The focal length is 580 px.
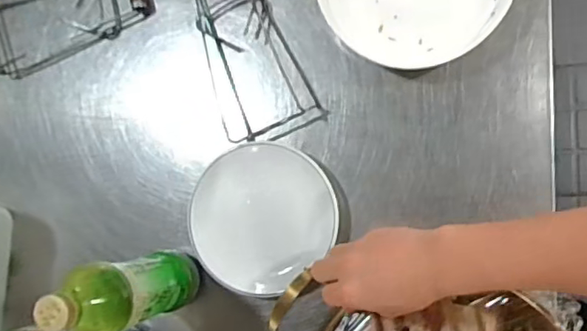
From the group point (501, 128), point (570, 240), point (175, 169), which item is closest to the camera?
point (570, 240)

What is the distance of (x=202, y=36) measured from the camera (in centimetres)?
66.2

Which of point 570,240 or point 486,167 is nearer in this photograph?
point 570,240

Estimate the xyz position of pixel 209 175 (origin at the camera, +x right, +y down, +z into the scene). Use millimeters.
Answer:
(-89, 12, 639)

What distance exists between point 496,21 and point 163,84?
1.186ft

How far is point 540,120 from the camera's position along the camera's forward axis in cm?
57.8

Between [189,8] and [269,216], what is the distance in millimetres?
246

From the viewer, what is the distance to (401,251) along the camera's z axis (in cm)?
46.0

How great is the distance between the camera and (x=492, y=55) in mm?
594

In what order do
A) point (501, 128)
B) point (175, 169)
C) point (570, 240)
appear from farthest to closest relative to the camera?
1. point (175, 169)
2. point (501, 128)
3. point (570, 240)

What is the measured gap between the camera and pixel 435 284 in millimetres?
456

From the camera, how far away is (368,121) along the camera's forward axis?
619 mm

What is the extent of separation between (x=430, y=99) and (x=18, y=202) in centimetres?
48.9

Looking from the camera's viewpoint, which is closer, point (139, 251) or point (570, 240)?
point (570, 240)

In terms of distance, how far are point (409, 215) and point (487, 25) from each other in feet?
0.674

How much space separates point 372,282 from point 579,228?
16.8 cm

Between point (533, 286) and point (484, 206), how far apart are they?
7.54 inches

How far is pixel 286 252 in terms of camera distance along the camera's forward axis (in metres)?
0.609

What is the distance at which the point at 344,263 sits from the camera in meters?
0.498

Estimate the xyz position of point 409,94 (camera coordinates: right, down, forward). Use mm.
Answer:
(122, -73, 607)

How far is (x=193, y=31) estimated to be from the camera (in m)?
0.663

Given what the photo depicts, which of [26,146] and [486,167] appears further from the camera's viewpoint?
[26,146]

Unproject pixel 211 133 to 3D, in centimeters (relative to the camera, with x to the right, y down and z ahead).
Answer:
(-8.6, -3.3, 63.6)
